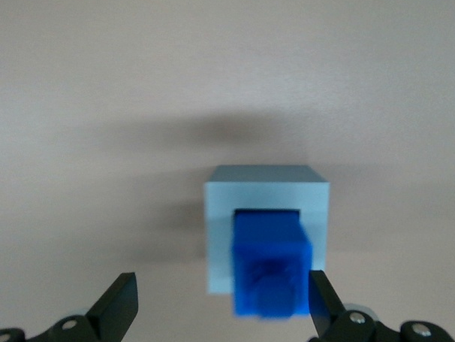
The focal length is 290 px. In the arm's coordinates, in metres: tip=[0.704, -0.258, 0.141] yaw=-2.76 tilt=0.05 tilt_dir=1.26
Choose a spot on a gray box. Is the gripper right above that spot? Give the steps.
Gray box: pixel (264, 186)
Where the gripper would land: (228, 256)
Gap right in the picture ≈ 0.024 m
Gap up in the picture ≈ 0.030 m
Picture right, in the arm's axes = (cos(yaw), sin(yaw)) = (cos(-2.76), sin(-2.76)) = (-0.928, -0.372)
Picture up, in the arm's axes = (-sin(yaw), cos(yaw)) = (0.372, -0.928)
Move = gap right * picture right + gap up * picture up = 0.024 * (-0.928, -0.372) + 0.030 * (0.372, -0.928) = (-0.011, -0.037) m
New position = tip + move = (0.704, -0.258) + (-0.011, -0.037) = (0.693, -0.295) m
Distance to move = sqrt((-0.011)^2 + (-0.037)^2) = 0.039 m
Lined up (within 0.02 m)? 0.039 >= 0.02, so no
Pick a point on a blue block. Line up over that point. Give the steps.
Blue block: pixel (270, 269)
Where the gripper would land: (228, 256)
Gap right in the picture ≈ 0.025 m
Gap up in the picture ≈ -0.009 m
Picture right, in the arm's axes = (cos(yaw), sin(yaw)) = (cos(-2.76), sin(-2.76)) = (-0.928, -0.372)
Picture up, in the arm's axes = (-sin(yaw), cos(yaw)) = (0.372, -0.928)
Move = gap right * picture right + gap up * picture up = 0.025 * (-0.928, -0.372) + (-0.009) * (0.372, -0.928) = (-0.027, -0.001) m
New position = tip + move = (0.704, -0.258) + (-0.027, -0.001) = (0.677, -0.259) m
Distance to move = sqrt((-0.027)^2 + (-0.001)^2) = 0.027 m
Lined up before the move (within 0.02 m)? 0.027 >= 0.02, so no
